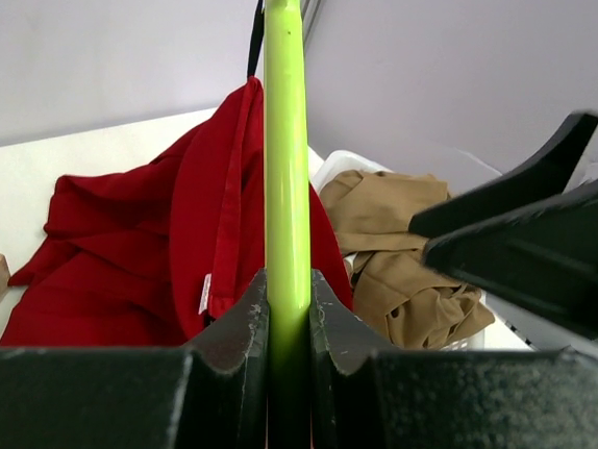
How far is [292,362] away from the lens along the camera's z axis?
0.106m

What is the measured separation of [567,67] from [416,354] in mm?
672

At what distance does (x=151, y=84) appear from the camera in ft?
2.212

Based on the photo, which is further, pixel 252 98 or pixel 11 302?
pixel 11 302

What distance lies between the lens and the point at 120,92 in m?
0.642

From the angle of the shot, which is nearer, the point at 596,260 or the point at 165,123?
the point at 596,260

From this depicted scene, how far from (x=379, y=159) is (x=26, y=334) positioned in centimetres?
64.2

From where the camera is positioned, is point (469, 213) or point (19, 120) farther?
point (19, 120)

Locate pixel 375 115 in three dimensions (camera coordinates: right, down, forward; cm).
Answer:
(14.6, -20.9, 78.2)

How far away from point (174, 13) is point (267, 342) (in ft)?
2.131

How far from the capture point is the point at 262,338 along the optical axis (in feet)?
0.296

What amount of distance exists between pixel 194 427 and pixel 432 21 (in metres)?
0.743

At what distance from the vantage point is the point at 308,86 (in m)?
0.868

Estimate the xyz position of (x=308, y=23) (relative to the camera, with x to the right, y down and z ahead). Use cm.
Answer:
(1.9, -39.4, 80.2)

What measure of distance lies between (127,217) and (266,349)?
46.7cm

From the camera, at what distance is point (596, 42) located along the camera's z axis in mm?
530

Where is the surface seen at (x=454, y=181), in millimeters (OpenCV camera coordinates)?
(274, -75, 718)

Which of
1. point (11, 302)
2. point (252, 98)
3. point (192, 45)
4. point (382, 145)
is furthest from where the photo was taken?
point (382, 145)

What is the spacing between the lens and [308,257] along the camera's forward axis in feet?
0.394

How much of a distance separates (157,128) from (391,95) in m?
0.421

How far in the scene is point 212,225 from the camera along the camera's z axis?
360mm

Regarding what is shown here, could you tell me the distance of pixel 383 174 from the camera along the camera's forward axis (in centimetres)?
63.5

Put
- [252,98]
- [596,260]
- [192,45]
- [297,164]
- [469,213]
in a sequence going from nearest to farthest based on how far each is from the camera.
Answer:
[297,164] < [596,260] < [469,213] < [252,98] < [192,45]
